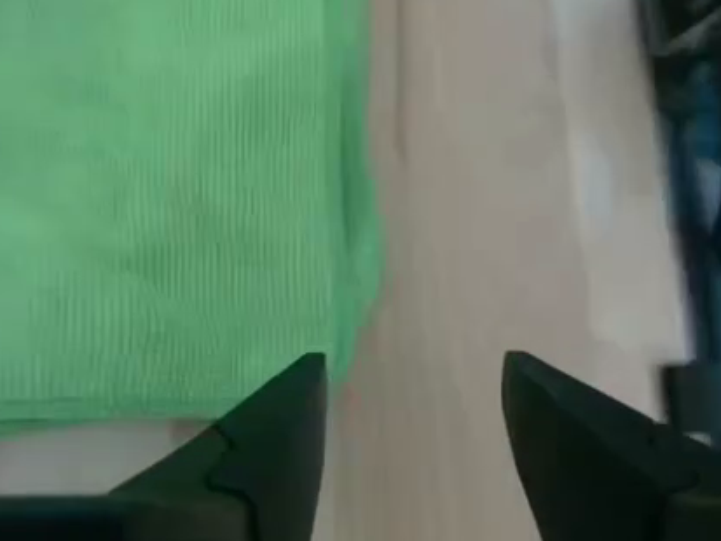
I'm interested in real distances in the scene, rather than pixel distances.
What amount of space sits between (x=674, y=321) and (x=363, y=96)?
0.456ft

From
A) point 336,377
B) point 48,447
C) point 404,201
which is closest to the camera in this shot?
point 48,447

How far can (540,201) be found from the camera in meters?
0.203

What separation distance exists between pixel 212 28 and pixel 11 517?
178 mm

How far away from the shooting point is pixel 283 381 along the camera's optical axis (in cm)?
9.1

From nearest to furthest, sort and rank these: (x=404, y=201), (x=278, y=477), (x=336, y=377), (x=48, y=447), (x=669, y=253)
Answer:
(x=278, y=477)
(x=48, y=447)
(x=336, y=377)
(x=404, y=201)
(x=669, y=253)

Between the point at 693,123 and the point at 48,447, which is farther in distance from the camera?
the point at 693,123

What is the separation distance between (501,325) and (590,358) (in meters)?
0.035

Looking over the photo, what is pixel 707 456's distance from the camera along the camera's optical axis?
6.5cm

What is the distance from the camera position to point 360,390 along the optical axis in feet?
0.547

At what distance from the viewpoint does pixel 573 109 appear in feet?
0.716

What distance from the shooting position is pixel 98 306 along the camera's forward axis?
153mm

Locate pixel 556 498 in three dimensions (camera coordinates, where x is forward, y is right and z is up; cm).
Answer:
(8.2, 2.9, -3.4)

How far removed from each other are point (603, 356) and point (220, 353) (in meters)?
0.128

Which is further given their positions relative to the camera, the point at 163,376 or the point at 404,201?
the point at 404,201

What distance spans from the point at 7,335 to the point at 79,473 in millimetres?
40

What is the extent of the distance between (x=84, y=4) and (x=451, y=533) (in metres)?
0.194

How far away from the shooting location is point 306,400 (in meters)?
0.083

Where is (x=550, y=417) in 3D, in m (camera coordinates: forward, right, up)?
(0.083, 0.028, -0.022)

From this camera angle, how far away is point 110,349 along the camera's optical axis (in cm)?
15.1

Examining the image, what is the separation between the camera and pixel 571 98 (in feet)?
0.719

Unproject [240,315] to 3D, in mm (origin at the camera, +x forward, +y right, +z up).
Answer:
(163, -35, -13)

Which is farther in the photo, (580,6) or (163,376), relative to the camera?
(580,6)
